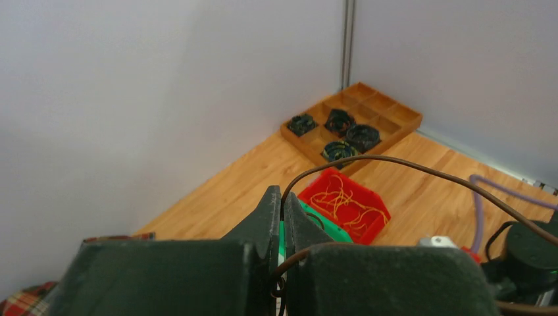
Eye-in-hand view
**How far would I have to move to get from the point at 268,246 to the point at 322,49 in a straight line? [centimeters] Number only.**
90

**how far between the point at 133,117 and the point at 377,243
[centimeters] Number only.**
59

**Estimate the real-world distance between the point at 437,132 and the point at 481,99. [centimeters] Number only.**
15

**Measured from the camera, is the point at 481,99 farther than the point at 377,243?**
yes

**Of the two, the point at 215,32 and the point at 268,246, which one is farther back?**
point at 215,32

